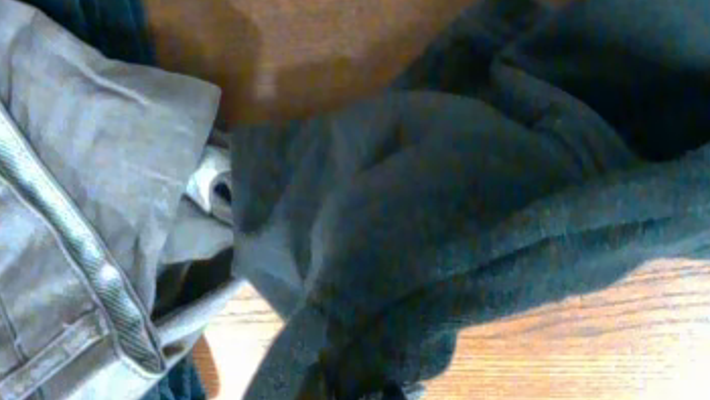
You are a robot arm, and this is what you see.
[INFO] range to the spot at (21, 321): 25.5 centimetres
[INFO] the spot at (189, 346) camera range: 29.8 centimetres
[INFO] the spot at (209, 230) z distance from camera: 27.6 centimetres
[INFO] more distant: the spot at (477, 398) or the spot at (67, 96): The spot at (477, 398)
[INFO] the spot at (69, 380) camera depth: 24.5 centimetres
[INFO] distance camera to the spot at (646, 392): 28.3 centimetres
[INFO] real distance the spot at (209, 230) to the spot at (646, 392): 19.6 centimetres
